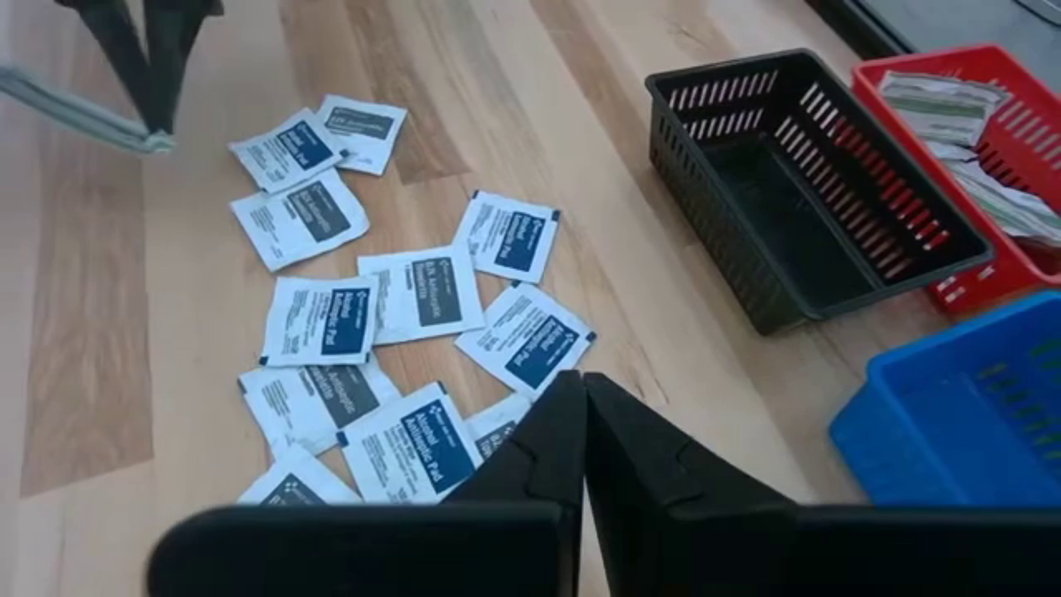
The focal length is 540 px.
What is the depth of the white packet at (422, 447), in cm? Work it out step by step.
True span ≈ 4.9 cm
Opposite edges: (356, 482), (465, 425)
Span in pixels = √((465 - 356)² + (482 - 425)²) = 123 px
Depth = focal length × true span / span in pixels = 540 × 4.9 / 123 = 21.5 cm
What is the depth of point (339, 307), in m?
0.258
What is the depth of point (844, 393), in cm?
26.5
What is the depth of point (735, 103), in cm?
31.9
